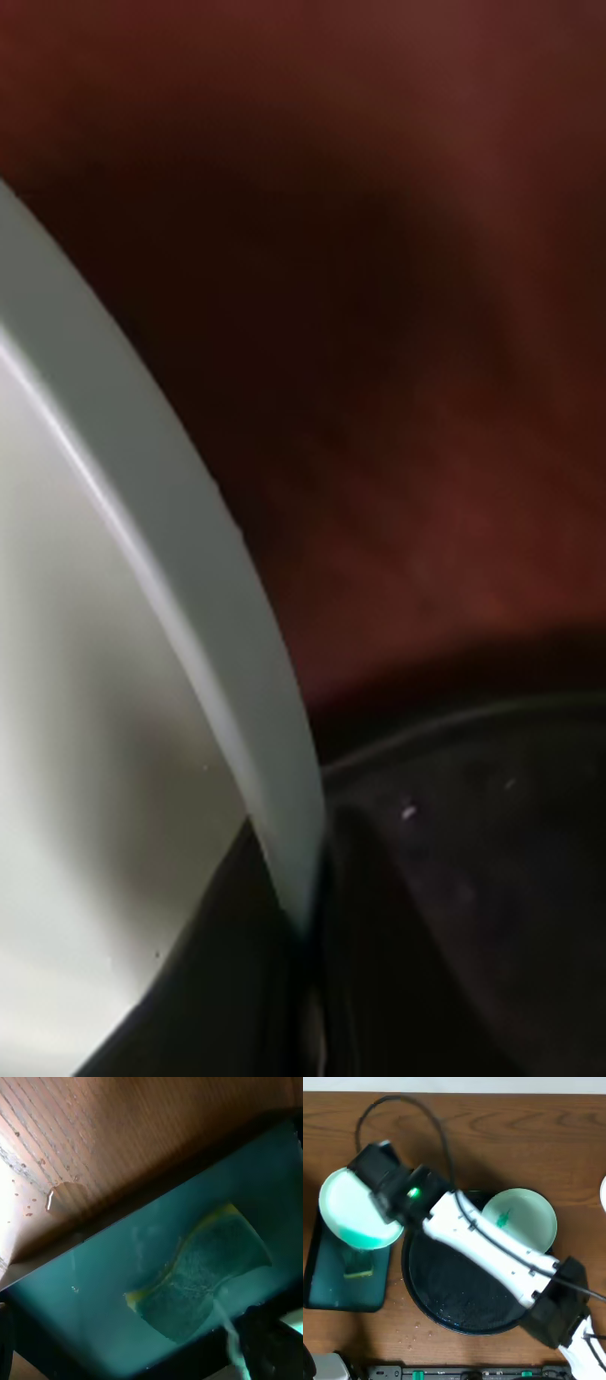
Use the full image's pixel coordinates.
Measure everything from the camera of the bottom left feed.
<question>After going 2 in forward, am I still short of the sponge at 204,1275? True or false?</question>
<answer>True</answer>
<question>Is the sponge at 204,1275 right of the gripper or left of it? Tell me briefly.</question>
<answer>Right for the sponge at 204,1275.</answer>
